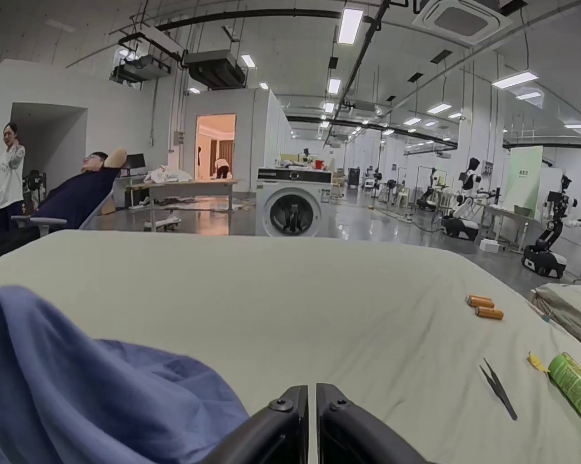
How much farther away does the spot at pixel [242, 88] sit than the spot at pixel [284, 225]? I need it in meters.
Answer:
4.12 meters
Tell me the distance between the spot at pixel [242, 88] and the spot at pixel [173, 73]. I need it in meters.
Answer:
1.92 meters
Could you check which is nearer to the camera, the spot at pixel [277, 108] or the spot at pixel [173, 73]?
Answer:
The spot at pixel [173, 73]
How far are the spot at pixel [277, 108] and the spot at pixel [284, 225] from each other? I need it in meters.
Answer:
6.24 meters
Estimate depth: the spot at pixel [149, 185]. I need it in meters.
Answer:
2.00 meters
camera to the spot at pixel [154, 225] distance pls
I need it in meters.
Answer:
2.31 meters
